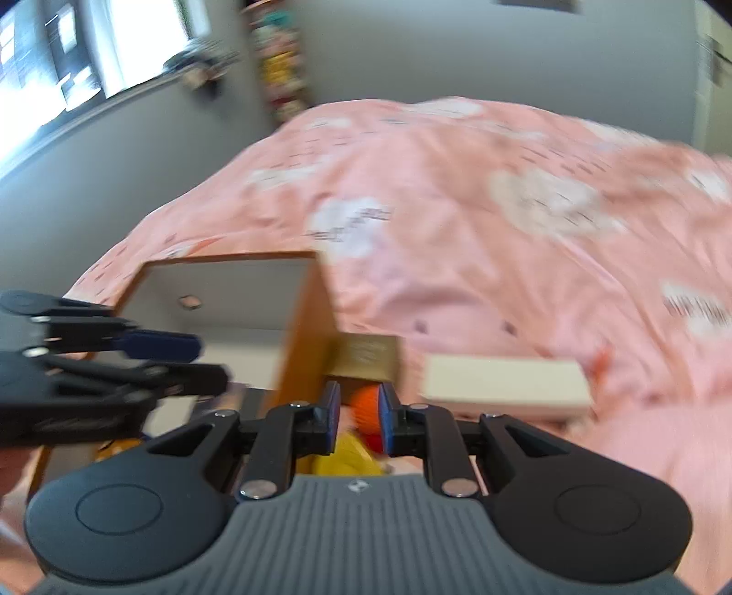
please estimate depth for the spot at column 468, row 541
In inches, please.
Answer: 1.6
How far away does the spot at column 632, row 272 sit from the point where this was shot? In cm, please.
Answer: 33.8
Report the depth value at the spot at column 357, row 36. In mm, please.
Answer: 1512
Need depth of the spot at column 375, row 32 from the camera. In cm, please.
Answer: 145.8
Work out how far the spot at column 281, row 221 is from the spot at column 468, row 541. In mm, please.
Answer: 554
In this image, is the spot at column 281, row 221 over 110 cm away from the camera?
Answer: No.
